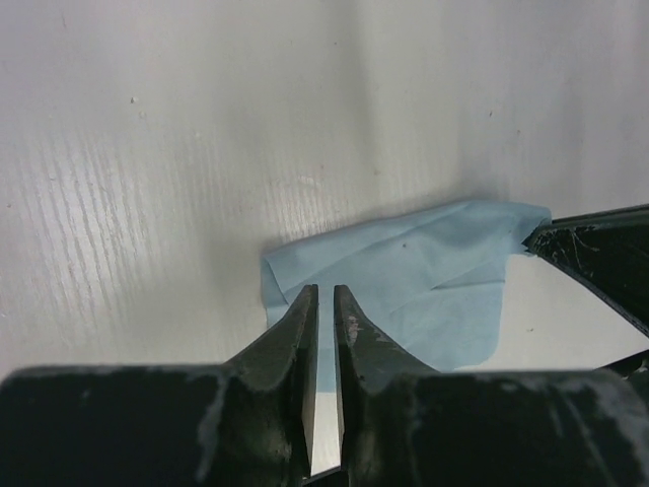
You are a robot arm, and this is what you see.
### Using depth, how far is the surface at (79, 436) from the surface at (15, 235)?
5.9 inches

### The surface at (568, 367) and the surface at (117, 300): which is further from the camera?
The surface at (568, 367)

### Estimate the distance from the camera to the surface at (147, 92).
5.9 inches

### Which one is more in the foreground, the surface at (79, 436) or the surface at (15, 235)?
The surface at (79, 436)

